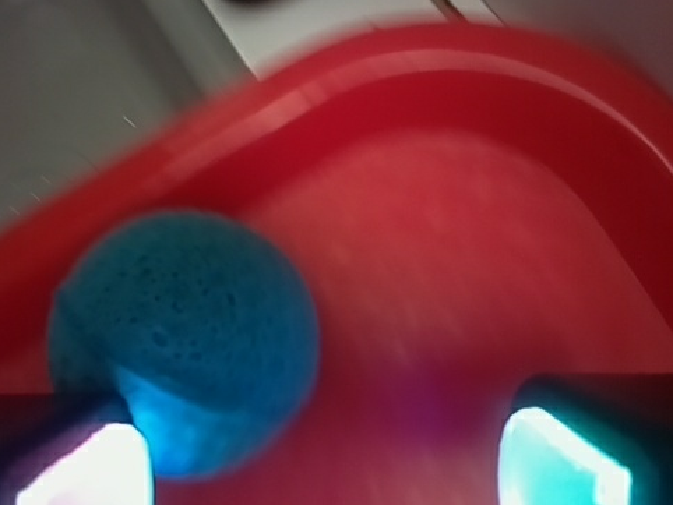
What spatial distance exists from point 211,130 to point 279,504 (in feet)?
0.25

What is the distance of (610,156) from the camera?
3.70 inches

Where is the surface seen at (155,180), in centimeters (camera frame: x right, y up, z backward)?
(-3.5, 1.4, -8.8)

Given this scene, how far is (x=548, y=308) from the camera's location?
0.10 metres

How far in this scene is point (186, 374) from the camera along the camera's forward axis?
70 mm

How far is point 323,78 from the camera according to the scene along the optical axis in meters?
0.09

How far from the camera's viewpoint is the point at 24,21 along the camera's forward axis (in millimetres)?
160

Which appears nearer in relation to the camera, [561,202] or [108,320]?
[108,320]

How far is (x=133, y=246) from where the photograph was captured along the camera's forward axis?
0.247 feet

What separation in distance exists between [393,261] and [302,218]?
0.02 meters

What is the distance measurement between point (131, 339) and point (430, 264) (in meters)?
0.06

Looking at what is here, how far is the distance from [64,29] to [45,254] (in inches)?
4.74

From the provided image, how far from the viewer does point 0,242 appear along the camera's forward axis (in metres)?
0.09

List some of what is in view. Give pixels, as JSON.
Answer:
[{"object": "blue ball", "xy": [185, 332]}]

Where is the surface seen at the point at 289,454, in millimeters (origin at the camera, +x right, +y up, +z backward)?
(-9, -42, -93)

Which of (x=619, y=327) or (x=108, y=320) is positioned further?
(x=619, y=327)

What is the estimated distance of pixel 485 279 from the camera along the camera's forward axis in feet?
0.32
